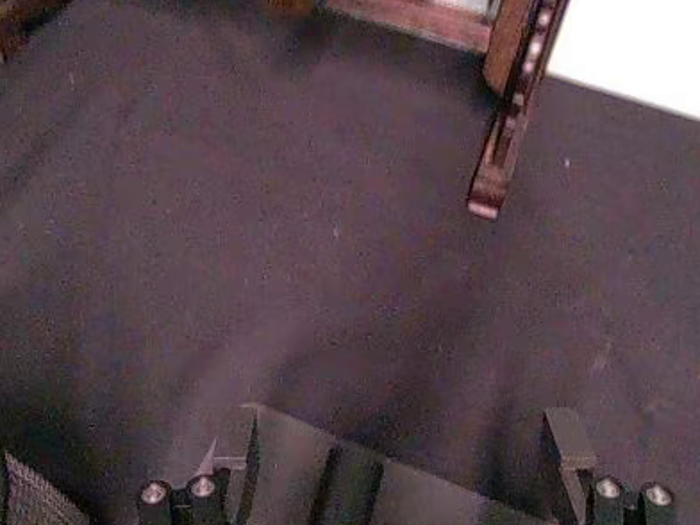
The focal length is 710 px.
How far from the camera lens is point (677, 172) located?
31.8 cm

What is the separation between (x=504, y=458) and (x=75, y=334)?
162 mm

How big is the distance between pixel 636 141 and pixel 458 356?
0.478ft

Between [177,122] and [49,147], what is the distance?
0.06m

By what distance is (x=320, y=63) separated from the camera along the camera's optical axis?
0.35m

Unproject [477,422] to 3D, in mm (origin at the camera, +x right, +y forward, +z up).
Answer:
(45, 253, -56)

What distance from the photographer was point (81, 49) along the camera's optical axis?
351 millimetres

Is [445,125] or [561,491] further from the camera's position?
[445,125]

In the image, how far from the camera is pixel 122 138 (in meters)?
0.32

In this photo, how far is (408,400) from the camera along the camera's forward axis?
0.840ft

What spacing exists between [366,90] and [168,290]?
0.14 m

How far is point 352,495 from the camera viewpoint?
220 mm

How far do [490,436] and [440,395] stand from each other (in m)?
0.02

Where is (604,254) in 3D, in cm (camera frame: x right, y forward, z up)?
(10.7, 29.2, 0.4)

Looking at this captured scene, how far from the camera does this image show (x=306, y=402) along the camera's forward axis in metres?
0.26

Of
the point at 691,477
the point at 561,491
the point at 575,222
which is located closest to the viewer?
the point at 561,491

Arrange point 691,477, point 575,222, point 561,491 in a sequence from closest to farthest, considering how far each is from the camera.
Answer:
point 561,491 < point 691,477 < point 575,222

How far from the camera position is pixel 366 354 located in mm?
266

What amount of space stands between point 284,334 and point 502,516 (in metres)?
0.10

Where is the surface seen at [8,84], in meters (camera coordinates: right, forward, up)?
(-0.165, 0.337, 0.086)

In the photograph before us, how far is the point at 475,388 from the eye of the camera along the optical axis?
0.26 m

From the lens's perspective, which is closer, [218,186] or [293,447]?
[293,447]
